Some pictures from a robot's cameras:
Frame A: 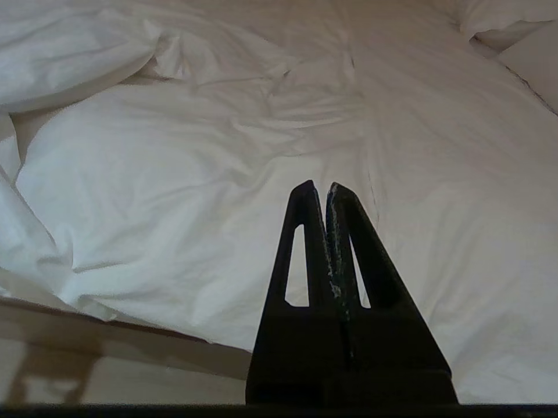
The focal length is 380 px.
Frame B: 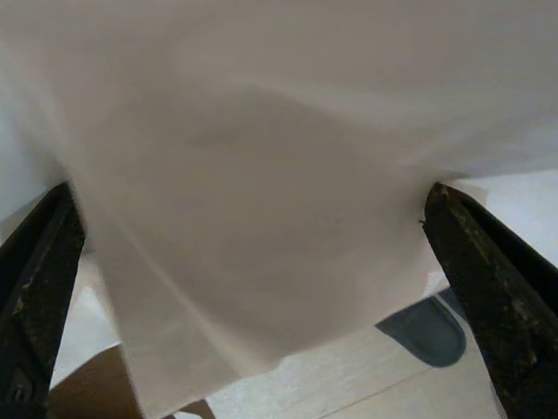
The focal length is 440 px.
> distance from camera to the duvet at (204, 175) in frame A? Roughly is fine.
19 in
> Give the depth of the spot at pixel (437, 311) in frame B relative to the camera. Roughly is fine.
28 in
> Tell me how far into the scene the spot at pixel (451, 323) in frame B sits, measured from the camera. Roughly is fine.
29 in
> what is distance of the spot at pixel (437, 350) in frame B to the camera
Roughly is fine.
29 in
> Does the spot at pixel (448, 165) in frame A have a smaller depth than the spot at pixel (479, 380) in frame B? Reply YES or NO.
YES
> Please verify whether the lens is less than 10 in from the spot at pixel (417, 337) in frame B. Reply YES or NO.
NO
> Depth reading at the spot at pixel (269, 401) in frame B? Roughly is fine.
29 in
